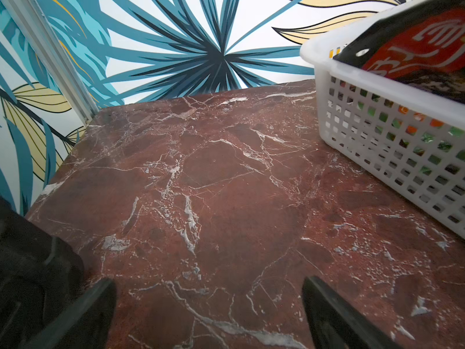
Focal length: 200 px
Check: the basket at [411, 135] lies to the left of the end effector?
no
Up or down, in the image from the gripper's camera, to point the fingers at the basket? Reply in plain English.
Direction: up.
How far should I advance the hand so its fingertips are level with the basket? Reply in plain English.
About 8.6 cm, forward only.
